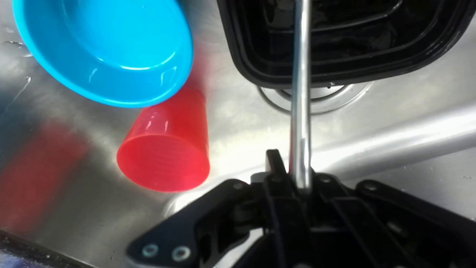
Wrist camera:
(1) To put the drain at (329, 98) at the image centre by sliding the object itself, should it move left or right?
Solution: left
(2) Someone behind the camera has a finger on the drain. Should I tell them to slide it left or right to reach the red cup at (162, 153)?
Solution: left
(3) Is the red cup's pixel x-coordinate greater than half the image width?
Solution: no
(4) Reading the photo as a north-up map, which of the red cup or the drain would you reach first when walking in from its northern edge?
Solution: the drain
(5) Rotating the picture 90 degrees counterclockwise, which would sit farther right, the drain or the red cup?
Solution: the red cup
